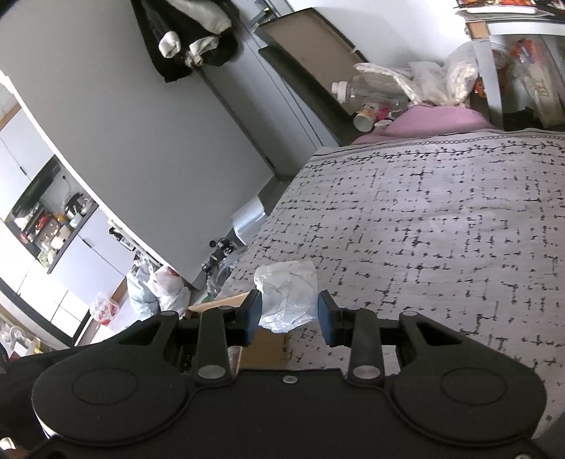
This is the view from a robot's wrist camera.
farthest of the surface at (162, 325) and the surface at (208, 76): The surface at (208, 76).
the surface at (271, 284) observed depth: 14.3cm.
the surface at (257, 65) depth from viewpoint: 110.1cm.
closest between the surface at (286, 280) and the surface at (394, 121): The surface at (286, 280).
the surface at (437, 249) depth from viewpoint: 32.2cm.
